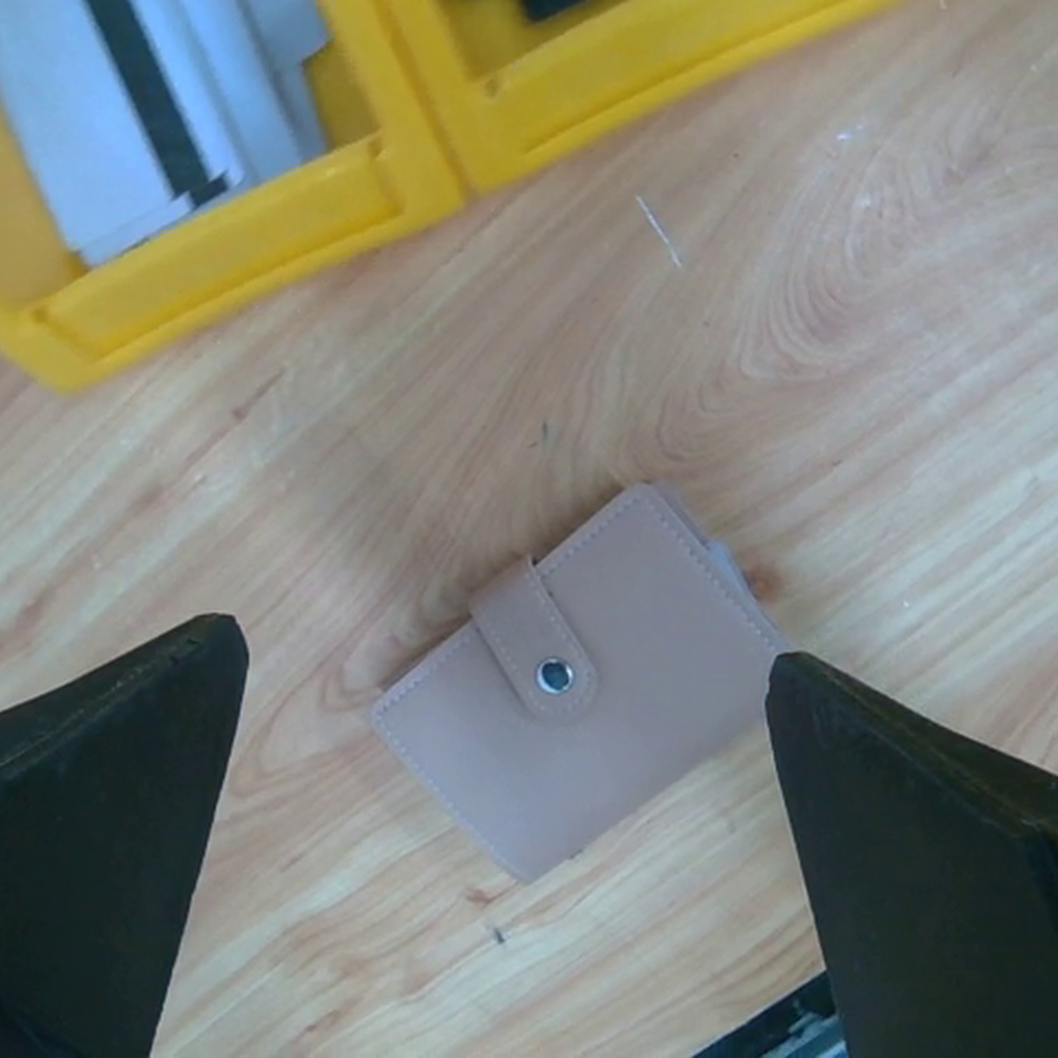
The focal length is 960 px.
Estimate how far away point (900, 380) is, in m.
0.26
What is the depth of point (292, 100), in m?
0.25
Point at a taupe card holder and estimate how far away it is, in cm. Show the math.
Position in the image: (596, 682)
Opposite edges: (433, 790), (736, 571)
Size in the image = √((736 - 433)² + (790 - 571)²) = 374 px
Physical size ≈ 10.5 cm
Depth = focal length × physical size / size in the image = 960 × 10.5 / 374 = 27.0 cm
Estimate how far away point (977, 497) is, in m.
0.27
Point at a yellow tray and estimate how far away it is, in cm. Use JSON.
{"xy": [459, 93], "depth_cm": 21.3}
